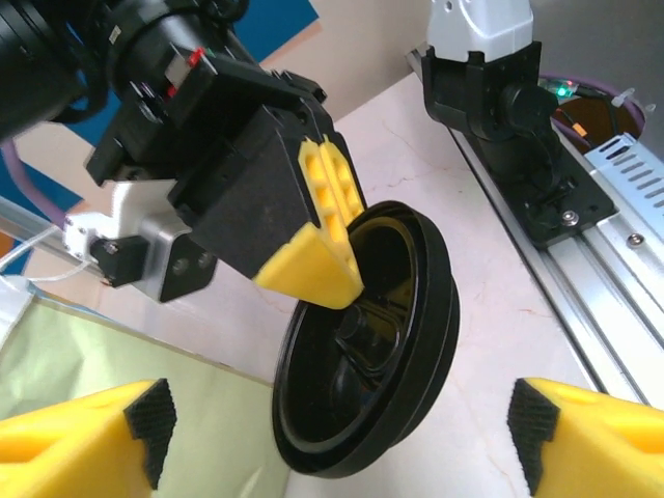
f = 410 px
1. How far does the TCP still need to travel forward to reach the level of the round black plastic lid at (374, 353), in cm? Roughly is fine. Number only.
5
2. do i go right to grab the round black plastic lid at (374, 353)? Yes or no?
Yes.
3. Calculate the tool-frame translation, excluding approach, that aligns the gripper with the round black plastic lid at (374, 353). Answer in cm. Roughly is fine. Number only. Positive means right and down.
(1, 3)
